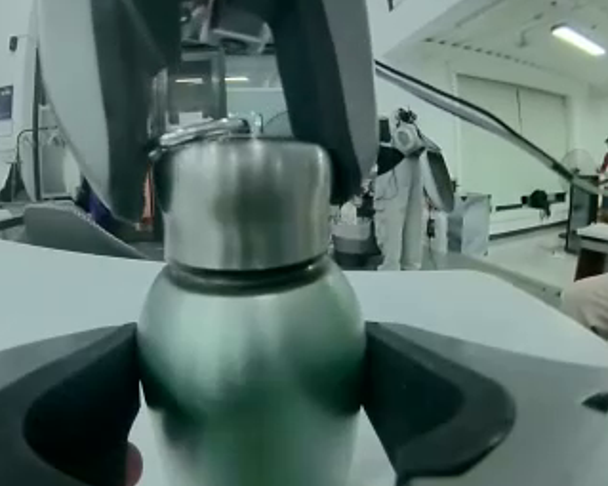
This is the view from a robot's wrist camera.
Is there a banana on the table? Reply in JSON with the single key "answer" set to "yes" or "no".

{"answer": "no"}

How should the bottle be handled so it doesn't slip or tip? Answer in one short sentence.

Grip it firmly around the body and keep it upright.

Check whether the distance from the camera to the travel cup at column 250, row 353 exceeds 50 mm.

yes

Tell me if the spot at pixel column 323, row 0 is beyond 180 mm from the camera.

no

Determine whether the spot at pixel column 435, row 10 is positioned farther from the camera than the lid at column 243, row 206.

yes

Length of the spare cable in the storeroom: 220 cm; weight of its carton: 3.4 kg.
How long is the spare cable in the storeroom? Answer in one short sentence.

The spare cable is 220 cm long.

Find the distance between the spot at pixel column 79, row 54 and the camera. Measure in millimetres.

Approximately 51 mm.

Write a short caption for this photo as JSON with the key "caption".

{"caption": "Dark gripper jaws around a shiny metal bottle in a bright workspace"}

